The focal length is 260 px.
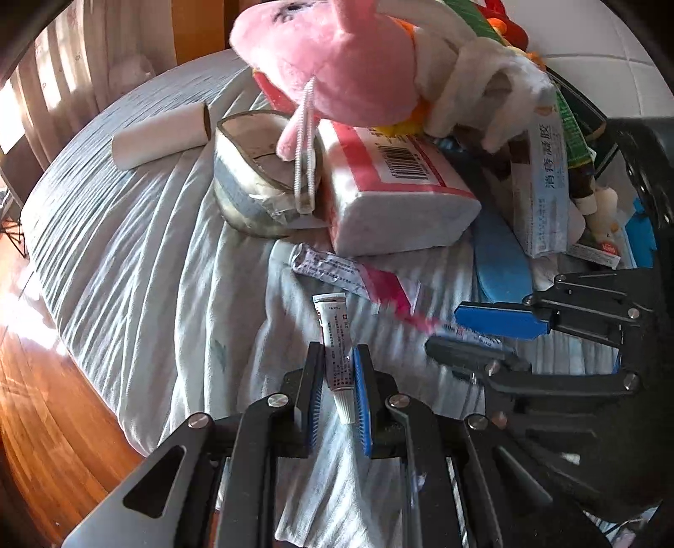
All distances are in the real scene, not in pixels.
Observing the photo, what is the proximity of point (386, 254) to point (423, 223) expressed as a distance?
0.102ft

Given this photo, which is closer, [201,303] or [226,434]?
[226,434]

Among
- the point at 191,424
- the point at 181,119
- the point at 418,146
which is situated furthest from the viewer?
the point at 181,119

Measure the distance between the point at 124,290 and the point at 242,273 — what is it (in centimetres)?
8.6

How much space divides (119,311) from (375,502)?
0.179m

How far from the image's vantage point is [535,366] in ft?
0.434

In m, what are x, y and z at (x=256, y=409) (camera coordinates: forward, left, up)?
(0.071, 0.025, -0.039)

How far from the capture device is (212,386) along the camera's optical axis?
0.107m

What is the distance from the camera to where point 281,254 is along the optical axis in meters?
0.146

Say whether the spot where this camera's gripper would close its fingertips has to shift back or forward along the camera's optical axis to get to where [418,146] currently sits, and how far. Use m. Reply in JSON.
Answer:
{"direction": "forward", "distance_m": 0.020}

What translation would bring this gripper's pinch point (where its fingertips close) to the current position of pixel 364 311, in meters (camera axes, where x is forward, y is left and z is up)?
(0.009, -0.016, 0.020)

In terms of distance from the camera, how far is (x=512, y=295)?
150 millimetres

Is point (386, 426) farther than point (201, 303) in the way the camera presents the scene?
No

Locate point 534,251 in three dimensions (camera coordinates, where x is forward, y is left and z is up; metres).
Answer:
(0.169, -0.167, 0.028)

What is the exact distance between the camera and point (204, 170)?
175 mm

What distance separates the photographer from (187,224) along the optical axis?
0.492 feet

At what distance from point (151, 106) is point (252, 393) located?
1.414 feet

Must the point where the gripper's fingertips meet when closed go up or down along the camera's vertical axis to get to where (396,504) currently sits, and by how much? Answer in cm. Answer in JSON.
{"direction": "down", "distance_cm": 7.2}

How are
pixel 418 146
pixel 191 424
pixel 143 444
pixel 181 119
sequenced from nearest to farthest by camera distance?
pixel 191 424
pixel 143 444
pixel 418 146
pixel 181 119

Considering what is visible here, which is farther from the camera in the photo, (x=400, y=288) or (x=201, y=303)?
(x=400, y=288)

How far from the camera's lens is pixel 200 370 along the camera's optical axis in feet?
0.367

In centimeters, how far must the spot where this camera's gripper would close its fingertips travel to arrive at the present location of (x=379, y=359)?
2.3

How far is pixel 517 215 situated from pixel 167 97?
492 millimetres

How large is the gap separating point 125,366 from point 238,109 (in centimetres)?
27.5

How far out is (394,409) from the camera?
0.074 m

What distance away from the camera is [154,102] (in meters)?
0.256

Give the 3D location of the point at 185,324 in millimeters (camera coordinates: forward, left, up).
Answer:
(121, 80, -21)
